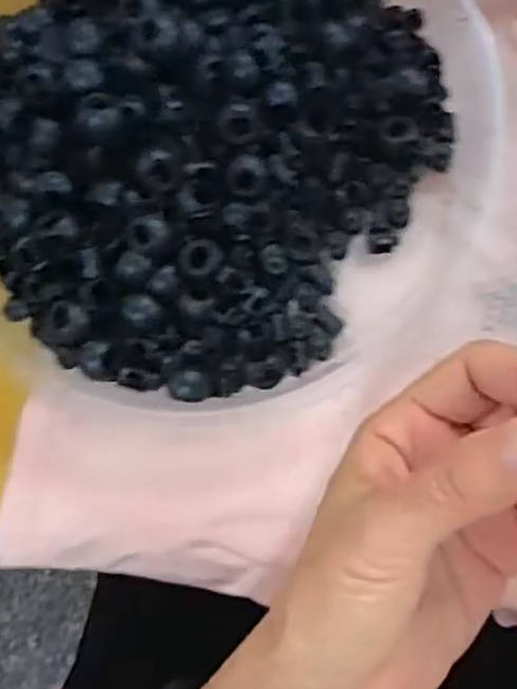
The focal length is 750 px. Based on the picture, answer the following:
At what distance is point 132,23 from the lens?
28.4 cm

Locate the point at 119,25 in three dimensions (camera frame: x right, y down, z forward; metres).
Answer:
(-0.051, -0.121, 0.288)

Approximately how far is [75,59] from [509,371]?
0.659ft

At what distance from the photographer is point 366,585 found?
0.706ft

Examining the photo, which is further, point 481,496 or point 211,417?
point 211,417

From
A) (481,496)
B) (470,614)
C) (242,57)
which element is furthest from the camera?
(242,57)

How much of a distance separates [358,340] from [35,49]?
176 millimetres

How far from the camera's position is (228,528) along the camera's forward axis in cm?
30.9

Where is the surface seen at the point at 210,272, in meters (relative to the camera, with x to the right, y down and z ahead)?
(-0.017, -0.029, 0.300)

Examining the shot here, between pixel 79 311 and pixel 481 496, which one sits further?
pixel 79 311

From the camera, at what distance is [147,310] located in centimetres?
30.4

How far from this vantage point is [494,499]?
188 millimetres

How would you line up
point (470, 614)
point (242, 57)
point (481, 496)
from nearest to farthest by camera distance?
point (481, 496) → point (470, 614) → point (242, 57)

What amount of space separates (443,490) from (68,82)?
0.21 metres

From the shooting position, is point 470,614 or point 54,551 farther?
point 54,551

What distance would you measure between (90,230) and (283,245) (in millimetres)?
75

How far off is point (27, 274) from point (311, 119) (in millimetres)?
131

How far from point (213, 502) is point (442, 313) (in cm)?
12.3

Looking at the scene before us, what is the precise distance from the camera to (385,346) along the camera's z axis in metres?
0.32

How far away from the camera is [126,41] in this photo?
0.941ft

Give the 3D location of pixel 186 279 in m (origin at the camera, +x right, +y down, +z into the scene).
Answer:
(-0.027, -0.027, 0.302)

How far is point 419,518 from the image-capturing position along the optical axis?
8.00 inches

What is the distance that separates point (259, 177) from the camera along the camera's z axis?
29.3 centimetres
